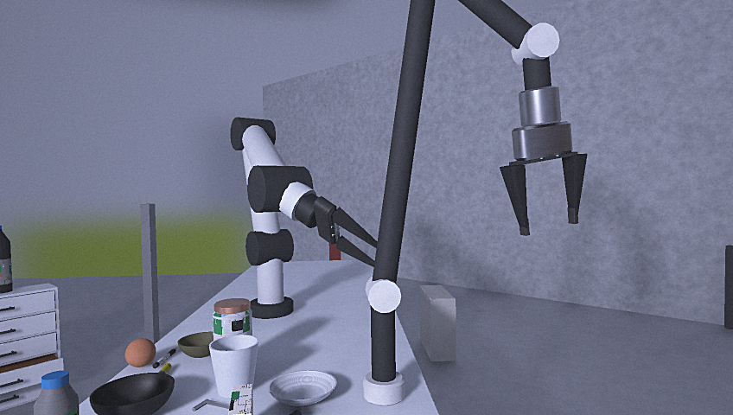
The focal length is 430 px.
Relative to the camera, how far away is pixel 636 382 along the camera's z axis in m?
2.136

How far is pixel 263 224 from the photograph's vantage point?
124.4 cm

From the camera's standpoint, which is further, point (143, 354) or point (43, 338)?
point (43, 338)

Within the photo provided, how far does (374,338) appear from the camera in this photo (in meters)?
0.726

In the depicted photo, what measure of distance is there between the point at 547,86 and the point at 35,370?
2.377m

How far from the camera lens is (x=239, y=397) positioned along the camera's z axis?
0.604 meters

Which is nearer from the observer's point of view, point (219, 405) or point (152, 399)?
point (152, 399)

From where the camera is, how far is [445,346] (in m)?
2.428

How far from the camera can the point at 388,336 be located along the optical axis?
2.365 feet

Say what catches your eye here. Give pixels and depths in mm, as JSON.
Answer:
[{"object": "bowl", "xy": [302, 387], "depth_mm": 775}, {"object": "cup", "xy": [233, 361], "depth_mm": 738}]

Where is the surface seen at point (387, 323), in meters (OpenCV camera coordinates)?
(0.035, 0.193, 0.719)

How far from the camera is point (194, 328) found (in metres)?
1.142

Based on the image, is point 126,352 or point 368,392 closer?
point 368,392

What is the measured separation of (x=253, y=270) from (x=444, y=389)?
107.9 cm

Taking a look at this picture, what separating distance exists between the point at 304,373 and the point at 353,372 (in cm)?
10.2

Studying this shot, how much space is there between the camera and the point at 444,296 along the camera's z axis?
2.479 metres

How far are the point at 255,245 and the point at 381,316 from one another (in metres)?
0.605

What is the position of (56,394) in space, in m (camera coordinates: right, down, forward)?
(-0.404, 0.244, 0.566)
